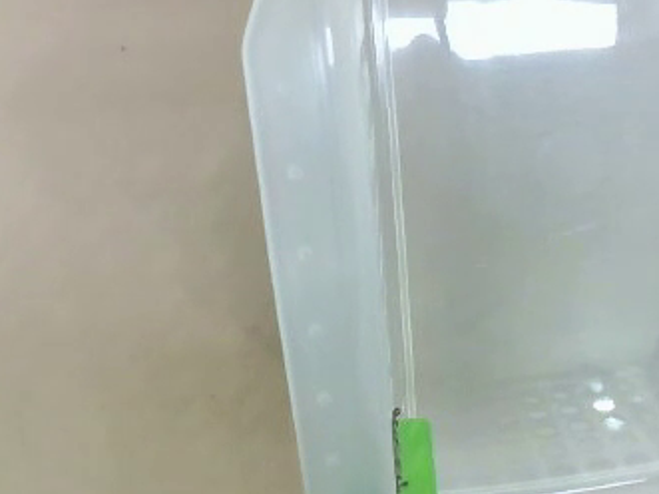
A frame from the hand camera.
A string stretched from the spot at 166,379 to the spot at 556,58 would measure 132 mm.
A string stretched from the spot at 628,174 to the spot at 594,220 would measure 14 mm.
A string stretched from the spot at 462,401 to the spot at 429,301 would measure 30 mm.
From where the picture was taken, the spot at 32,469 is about 211 mm away.
